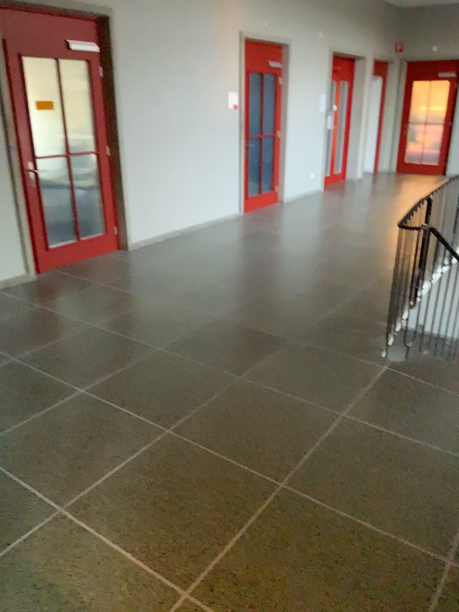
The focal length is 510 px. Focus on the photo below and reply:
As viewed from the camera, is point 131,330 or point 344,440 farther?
point 131,330

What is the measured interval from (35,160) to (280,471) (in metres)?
3.80

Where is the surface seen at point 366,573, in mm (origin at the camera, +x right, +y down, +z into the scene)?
(502, 1005, 1863)

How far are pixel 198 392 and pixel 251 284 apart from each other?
1.90 m

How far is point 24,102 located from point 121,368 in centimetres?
273

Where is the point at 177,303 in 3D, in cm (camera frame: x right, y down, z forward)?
(-44, 4, 433)

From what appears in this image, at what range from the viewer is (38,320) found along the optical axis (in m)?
3.99

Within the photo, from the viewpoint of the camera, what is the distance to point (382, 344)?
3602mm

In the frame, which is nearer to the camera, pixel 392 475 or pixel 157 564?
pixel 157 564

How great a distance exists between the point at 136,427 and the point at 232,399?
1.93 feet

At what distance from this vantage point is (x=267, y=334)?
3.77 metres

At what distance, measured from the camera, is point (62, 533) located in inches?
80.0

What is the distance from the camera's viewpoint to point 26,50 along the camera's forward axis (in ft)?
14.7

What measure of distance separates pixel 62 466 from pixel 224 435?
0.81 meters

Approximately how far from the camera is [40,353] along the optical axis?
3.46 meters

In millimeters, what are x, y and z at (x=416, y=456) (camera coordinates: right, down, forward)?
(916, 768, 2486)

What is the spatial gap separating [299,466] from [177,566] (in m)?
0.76

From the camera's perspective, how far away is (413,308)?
345 centimetres

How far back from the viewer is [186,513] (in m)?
2.13

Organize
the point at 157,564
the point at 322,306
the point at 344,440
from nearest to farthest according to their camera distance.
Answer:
the point at 157,564 < the point at 344,440 < the point at 322,306

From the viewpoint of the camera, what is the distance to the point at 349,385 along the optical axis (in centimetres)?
312

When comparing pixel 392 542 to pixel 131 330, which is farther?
pixel 131 330

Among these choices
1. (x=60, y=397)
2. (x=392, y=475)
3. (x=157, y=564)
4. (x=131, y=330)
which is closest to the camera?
(x=157, y=564)
